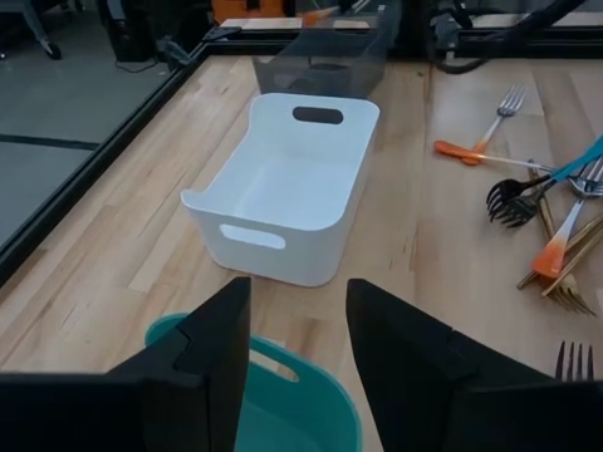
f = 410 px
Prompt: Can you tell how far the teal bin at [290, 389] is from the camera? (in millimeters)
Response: about 250 millimeters

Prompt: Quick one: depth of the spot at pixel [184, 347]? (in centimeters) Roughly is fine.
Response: about 7 centimeters

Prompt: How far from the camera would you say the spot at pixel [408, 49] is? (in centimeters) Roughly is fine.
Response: about 67 centimeters

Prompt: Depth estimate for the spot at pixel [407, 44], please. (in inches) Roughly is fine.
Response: about 26 inches

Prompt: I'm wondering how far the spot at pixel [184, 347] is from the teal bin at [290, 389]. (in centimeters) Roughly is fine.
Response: about 20 centimeters

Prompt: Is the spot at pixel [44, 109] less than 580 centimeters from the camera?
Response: yes

